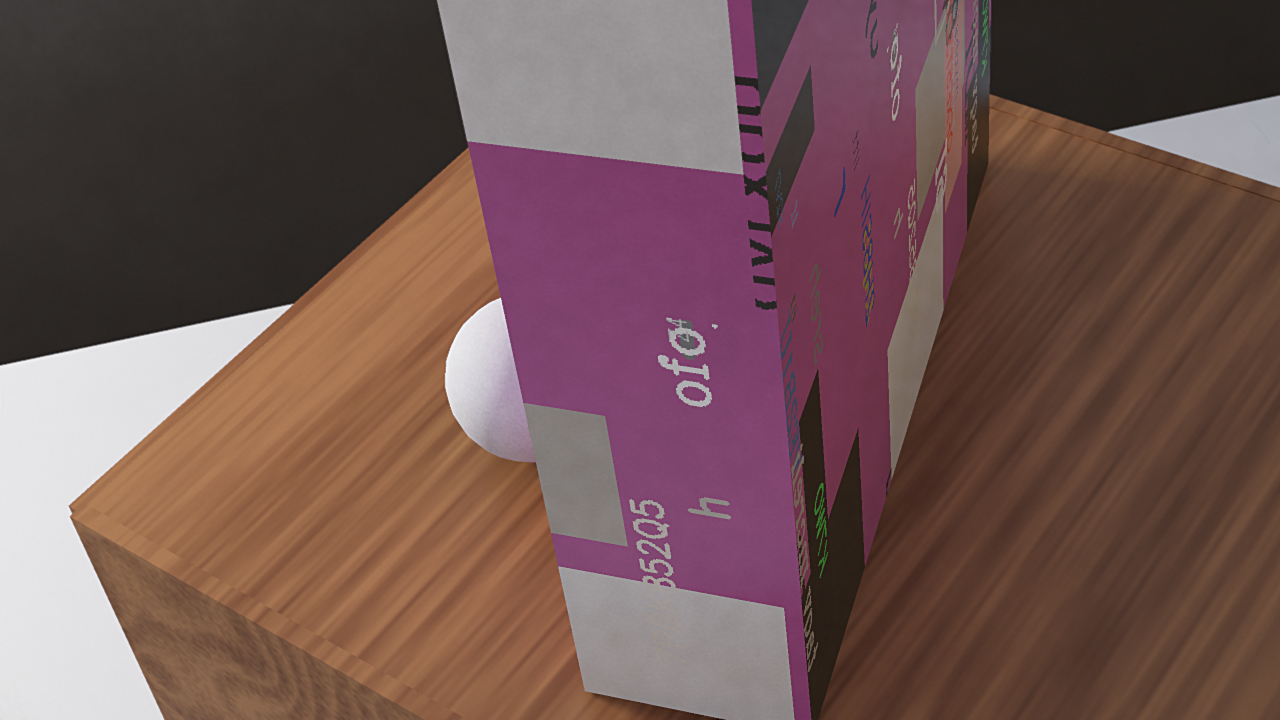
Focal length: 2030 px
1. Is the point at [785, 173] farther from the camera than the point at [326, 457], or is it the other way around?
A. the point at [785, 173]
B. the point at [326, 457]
B
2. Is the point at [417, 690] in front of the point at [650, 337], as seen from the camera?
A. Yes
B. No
B
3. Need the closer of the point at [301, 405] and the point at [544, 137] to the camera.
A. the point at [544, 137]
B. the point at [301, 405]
A
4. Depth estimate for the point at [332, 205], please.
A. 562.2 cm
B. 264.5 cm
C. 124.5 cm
C
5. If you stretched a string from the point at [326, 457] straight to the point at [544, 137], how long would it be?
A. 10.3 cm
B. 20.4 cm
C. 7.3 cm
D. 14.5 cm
B
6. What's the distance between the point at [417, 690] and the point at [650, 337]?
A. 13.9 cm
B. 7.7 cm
A
